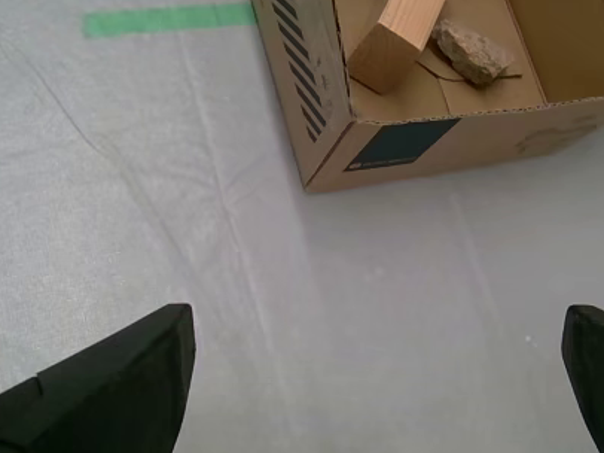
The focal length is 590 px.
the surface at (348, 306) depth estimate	15 in
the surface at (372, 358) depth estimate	15 in
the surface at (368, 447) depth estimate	14 in
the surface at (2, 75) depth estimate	15 in
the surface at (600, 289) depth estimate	18 in
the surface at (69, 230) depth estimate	14 in
